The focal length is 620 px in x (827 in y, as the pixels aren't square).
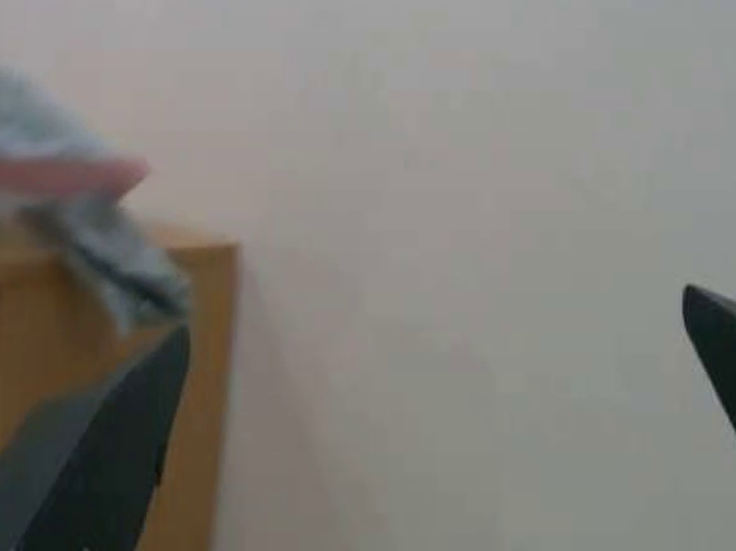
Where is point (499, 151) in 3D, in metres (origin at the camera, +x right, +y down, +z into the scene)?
(0.126, -0.089, 0.583)

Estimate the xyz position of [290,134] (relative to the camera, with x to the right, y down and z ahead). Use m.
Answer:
(-0.081, -0.113, 0.655)

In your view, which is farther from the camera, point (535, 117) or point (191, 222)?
point (191, 222)

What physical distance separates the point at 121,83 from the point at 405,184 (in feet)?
1.161

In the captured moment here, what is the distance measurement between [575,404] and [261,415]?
0.335 metres

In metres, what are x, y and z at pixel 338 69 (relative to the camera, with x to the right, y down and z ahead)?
(-0.029, -0.159, 0.632)

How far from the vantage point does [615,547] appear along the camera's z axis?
0.573m

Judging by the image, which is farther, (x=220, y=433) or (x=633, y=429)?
(x=220, y=433)

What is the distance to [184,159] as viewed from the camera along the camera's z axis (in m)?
0.700

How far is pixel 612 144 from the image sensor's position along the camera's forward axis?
54.7 centimetres

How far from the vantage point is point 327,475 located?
669 millimetres

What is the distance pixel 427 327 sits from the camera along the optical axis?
2.032ft

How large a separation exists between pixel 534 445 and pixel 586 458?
4.8cm

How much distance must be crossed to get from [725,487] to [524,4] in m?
0.376

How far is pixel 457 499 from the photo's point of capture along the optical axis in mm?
623

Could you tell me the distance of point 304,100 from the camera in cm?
64.7

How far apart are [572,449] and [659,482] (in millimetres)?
79

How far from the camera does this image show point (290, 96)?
25.65 inches

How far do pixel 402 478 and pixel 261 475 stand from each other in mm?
164

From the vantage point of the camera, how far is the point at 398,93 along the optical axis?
0.612 meters

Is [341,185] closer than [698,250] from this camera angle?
No
